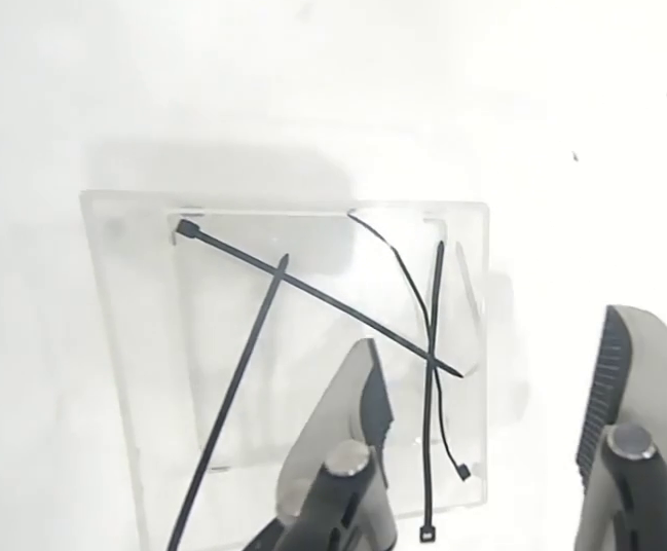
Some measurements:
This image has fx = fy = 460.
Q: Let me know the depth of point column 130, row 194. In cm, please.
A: Somewhere near 16.6 centimeters.
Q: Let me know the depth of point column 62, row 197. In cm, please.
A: Somewhere near 16.7 centimeters.
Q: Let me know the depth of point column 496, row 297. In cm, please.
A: Somewhere near 16.4 centimeters.
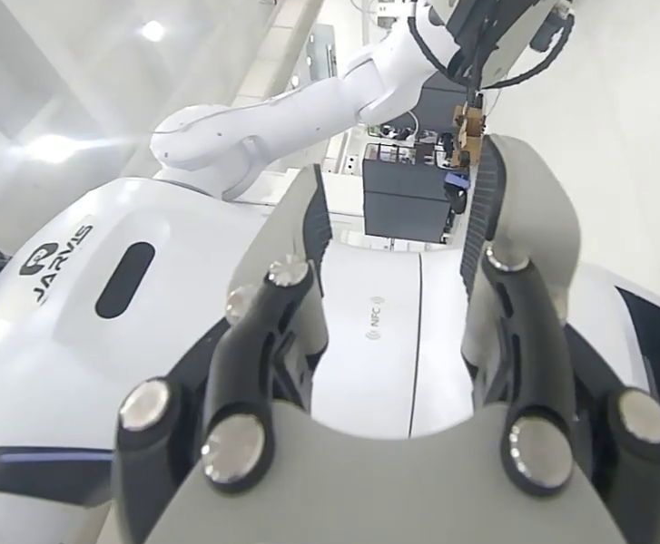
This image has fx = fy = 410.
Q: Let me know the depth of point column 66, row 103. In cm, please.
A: Somewhere near 428.3 centimeters.
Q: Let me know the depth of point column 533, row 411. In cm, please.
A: Somewhere near 6.5 centimeters.
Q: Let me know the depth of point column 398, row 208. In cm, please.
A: Somewhere near 513.9 centimeters.
